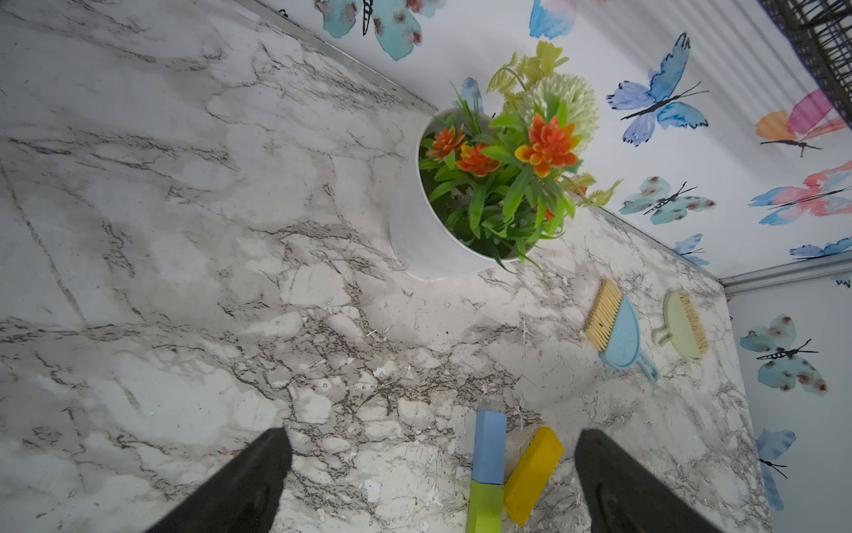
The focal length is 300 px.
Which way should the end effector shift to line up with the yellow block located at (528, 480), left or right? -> I'm going with right.
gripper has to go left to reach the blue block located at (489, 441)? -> no
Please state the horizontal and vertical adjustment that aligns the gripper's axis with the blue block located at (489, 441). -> The gripper should go 60 millimetres to the right and 191 millimetres down.
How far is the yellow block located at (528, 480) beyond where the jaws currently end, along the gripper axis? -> Approximately 123 millimetres.
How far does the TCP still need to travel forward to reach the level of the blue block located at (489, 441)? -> Looks like 134 millimetres.
